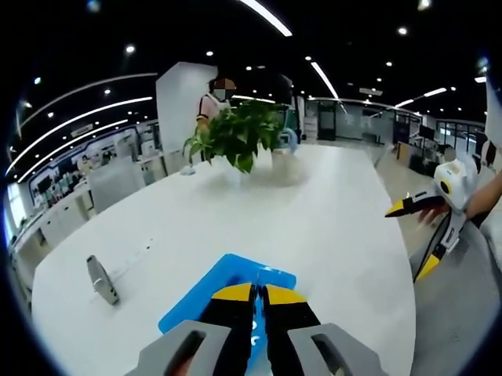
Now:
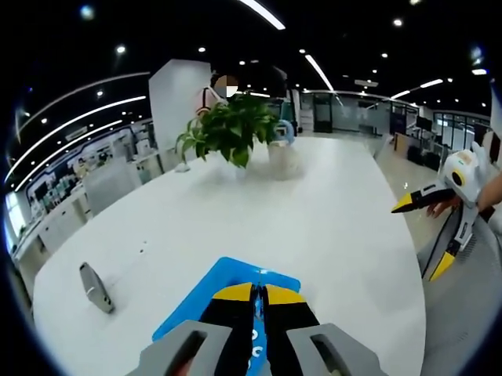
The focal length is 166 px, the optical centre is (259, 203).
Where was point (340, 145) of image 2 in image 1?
[343, 153]
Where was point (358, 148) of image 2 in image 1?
[360, 156]
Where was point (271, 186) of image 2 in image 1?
[273, 191]
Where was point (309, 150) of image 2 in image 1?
[311, 157]
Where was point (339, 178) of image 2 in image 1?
[338, 186]
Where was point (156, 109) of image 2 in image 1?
[162, 110]
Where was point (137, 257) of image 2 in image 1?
[143, 252]
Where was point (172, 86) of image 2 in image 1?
[178, 89]
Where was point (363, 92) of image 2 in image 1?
[367, 101]
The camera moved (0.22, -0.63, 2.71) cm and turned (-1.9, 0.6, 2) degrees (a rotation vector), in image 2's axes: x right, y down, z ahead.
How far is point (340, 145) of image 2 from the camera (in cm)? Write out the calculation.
In image 1: (343, 153)
Lens distortion: too large to triangulate
Estimated depth ≈ 108.4 cm
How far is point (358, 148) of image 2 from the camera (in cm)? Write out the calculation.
In image 1: (360, 156)
Lens distortion: too large to triangulate
Estimated depth ≈ 101.1 cm
